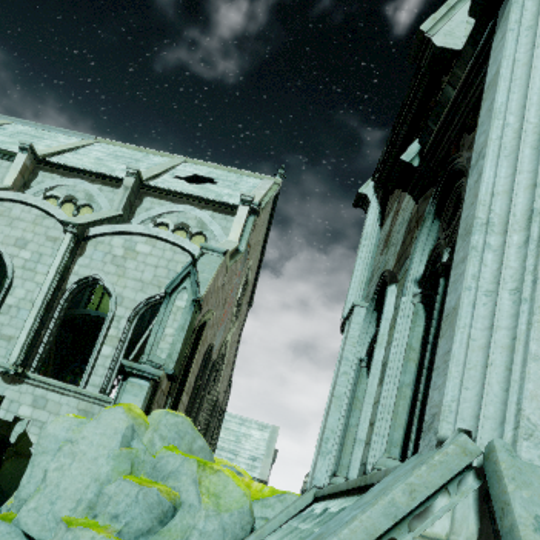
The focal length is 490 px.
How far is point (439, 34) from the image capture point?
1043 centimetres

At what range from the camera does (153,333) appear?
1329cm

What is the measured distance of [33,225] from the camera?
796 inches

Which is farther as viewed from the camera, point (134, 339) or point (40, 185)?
point (134, 339)

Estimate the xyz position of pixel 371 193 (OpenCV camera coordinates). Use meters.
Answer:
(2.67, -1.97, 14.47)

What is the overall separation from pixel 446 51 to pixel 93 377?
14385 mm

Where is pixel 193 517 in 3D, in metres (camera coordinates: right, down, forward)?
(-1.54, 4.96, 9.09)

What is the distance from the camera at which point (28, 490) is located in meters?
10.8

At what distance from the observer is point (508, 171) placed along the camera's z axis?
4701 millimetres

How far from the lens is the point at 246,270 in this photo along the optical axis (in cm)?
2751

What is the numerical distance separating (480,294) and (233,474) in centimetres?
798

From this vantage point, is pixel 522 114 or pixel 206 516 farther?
pixel 206 516

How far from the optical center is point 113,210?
23.6 meters

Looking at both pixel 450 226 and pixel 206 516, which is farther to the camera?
pixel 206 516

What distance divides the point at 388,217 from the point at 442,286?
670 centimetres

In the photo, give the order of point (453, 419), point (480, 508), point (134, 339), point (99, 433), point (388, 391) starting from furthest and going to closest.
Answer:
point (134, 339) > point (99, 433) > point (388, 391) > point (453, 419) > point (480, 508)

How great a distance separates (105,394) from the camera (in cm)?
1710

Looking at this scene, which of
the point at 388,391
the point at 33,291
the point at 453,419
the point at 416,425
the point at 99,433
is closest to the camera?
the point at 453,419

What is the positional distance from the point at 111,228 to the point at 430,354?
16.7m

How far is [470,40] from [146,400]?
32.6 feet

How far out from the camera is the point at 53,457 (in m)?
10.8

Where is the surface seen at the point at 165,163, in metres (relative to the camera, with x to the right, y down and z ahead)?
(-6.31, -6.03, 29.80)

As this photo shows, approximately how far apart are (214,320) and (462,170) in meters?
15.1
